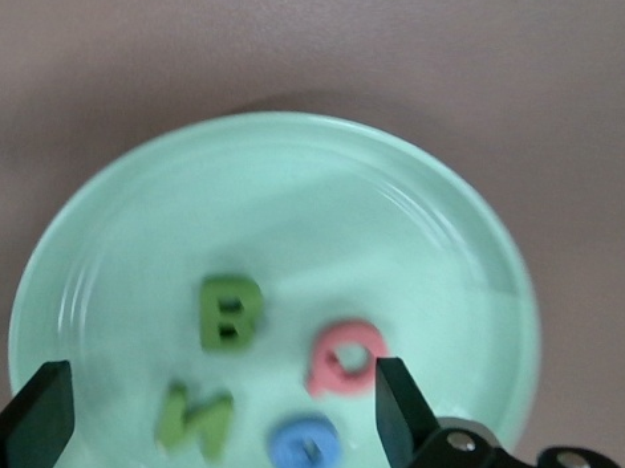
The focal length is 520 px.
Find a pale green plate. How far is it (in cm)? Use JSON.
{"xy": [281, 207], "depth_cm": 20.1}
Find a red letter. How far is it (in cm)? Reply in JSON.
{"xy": [349, 357], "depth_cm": 21.8}
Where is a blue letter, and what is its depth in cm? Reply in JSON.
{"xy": [304, 444], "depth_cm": 22.8}
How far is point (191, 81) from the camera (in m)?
0.192
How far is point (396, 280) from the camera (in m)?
0.210
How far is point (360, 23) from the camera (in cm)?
18.8
